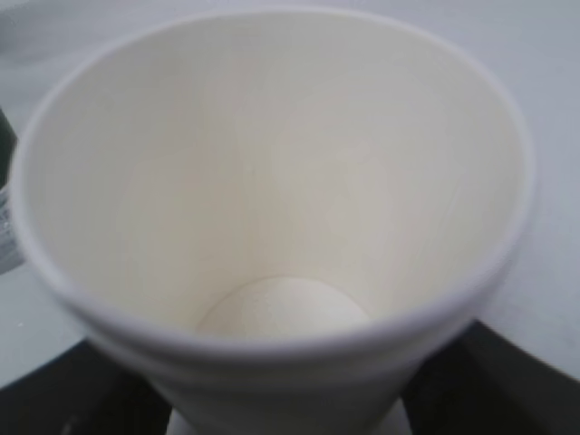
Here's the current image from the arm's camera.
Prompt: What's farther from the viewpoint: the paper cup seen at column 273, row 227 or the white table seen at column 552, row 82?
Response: the white table

